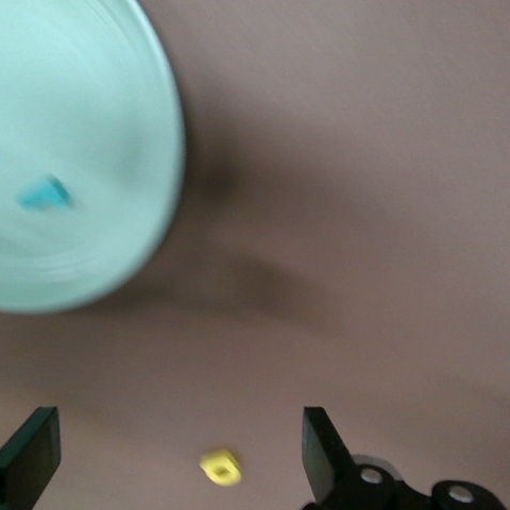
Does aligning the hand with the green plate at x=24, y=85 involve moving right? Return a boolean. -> False
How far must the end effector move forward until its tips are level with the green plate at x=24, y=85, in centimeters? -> 5.6 cm
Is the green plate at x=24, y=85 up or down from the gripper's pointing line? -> Up
